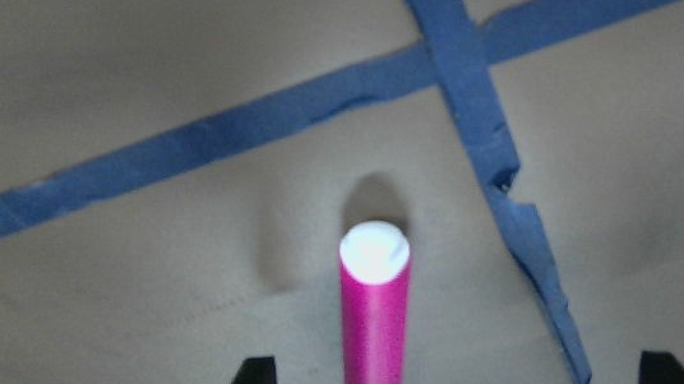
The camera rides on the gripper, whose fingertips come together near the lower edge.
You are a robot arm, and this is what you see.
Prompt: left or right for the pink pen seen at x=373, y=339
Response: left

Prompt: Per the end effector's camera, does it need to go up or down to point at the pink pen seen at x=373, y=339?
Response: up

